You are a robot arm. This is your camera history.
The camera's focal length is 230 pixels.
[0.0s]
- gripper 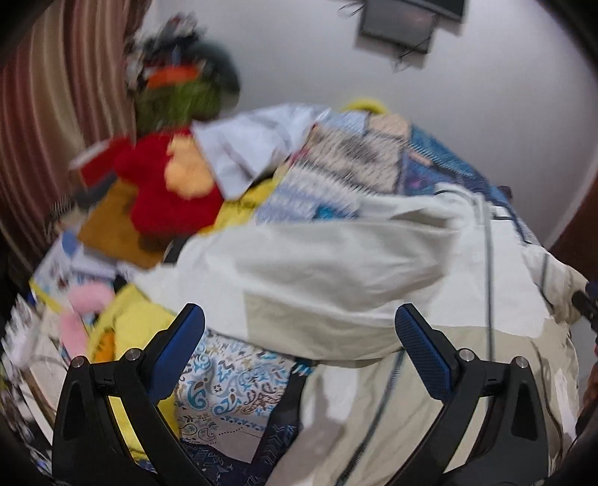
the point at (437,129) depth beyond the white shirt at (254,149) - 25.6 inches
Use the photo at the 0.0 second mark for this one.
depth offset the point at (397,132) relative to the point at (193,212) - 8.3 inches
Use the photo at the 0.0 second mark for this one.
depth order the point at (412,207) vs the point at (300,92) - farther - the point at (300,92)
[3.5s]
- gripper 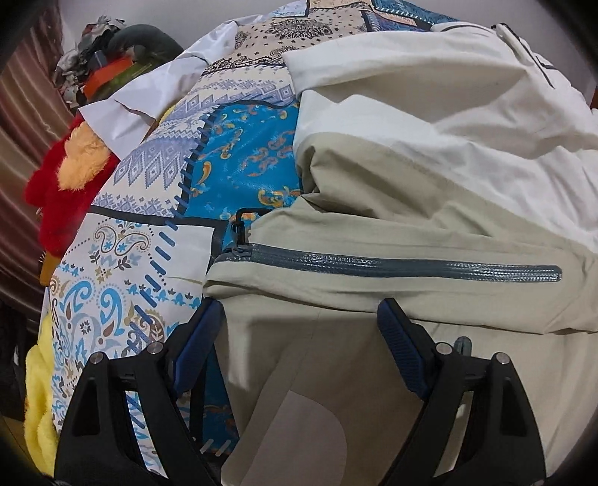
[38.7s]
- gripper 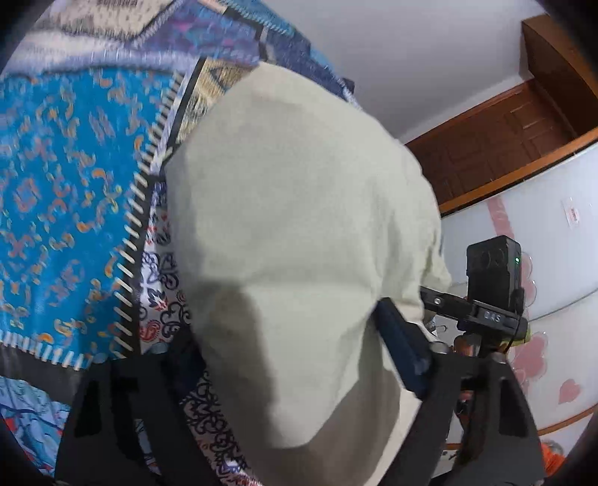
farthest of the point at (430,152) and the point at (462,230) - the point at (430,152)
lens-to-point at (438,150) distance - 64.8 inches
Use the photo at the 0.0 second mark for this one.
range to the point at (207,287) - 8.8 inches
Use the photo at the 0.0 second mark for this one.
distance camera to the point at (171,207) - 13.3 inches
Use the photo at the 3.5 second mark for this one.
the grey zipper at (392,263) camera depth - 3.9 inches
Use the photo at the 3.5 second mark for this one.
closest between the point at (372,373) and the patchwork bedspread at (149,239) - the point at (372,373)
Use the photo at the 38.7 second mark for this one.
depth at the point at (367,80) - 50.0 inches
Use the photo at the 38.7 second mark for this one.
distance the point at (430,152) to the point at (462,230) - 40.6 inches
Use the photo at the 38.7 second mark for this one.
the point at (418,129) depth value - 70.4 inches
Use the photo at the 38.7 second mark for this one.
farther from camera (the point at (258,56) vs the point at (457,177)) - the point at (457,177)
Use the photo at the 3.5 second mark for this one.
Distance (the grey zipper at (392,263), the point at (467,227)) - 2.1 inches
